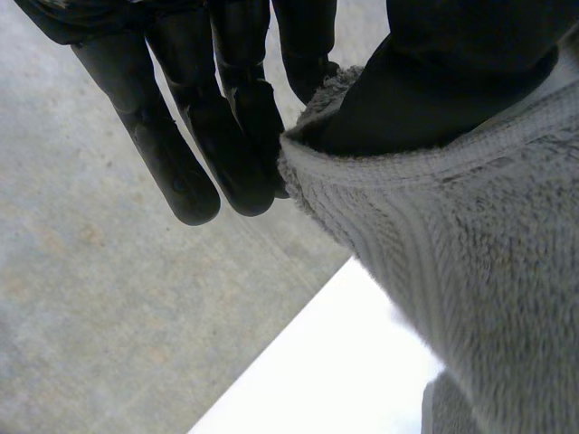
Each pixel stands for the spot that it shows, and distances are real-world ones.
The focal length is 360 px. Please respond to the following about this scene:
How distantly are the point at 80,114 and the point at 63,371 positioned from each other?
0.48 m

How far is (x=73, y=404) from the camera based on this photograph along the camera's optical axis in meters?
0.63

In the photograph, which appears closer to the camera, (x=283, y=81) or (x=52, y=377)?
(x=52, y=377)

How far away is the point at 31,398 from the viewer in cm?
61.5

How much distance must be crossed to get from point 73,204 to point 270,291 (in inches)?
16.68

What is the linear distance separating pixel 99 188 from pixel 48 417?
41.8 cm

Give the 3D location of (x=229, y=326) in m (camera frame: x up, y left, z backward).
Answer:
(-0.220, 0.125, -0.729)

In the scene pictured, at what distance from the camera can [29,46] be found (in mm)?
678

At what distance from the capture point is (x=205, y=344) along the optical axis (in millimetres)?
711

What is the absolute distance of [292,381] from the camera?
573 millimetres

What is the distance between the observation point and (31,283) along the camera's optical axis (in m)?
0.64

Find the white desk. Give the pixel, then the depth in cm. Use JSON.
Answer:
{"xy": [326, 363], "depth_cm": 55.3}

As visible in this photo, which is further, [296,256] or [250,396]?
[296,256]

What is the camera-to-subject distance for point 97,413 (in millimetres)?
641

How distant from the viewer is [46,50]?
2.251 ft

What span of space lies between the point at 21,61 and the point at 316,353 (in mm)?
770

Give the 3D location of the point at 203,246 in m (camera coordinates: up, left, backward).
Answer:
(-0.055, 0.180, -0.733)

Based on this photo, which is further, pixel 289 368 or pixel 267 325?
pixel 267 325
